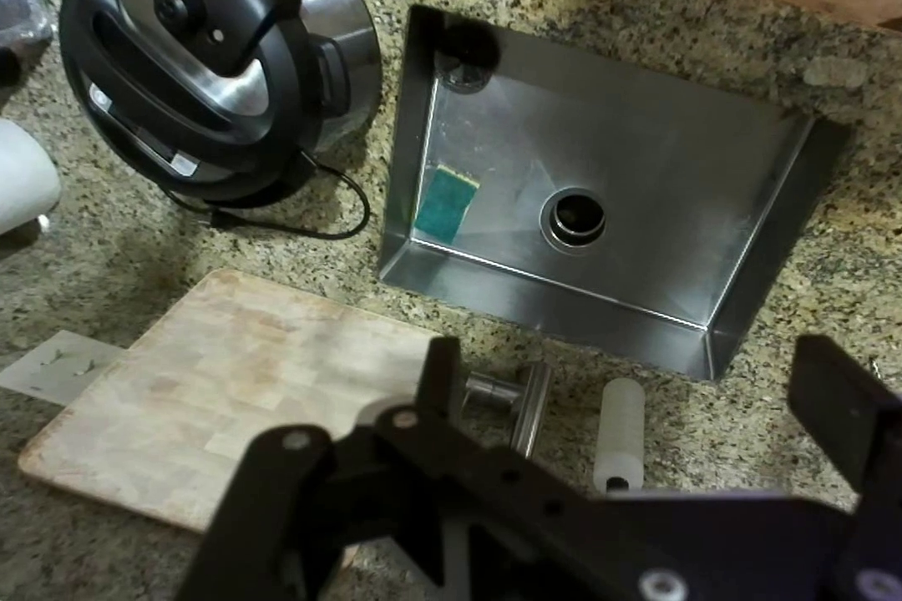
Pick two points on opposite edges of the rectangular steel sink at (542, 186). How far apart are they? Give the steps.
Real size: about 53.2 cm
Edges: (392, 144), (786, 256)
Size in the image = sqrt((786 - 392)^2 + (256 - 144)^2) = 410 px
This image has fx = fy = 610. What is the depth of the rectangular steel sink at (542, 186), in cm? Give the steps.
Depth = focal length * real size / size in the image = 610 * 53.2 / 410 = 79.2 cm
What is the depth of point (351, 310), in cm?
92.4
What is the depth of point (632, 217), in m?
0.92
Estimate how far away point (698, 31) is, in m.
0.63
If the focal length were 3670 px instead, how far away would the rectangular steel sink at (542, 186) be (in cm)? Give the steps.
Depth = focal length * real size / size in the image = 3670 * 53.2 / 410 = 476.2 cm
